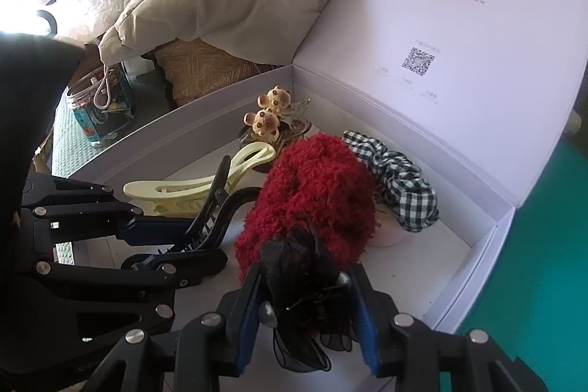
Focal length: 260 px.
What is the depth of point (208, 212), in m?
0.155
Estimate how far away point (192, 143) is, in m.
0.202
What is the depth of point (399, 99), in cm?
16.5
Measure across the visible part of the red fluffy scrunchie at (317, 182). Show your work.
Physical span ≈ 6.6 cm
Edges: (252, 209), (372, 198)
Span in pixels = √((372 - 252)² + (209 - 198)²) = 121 px
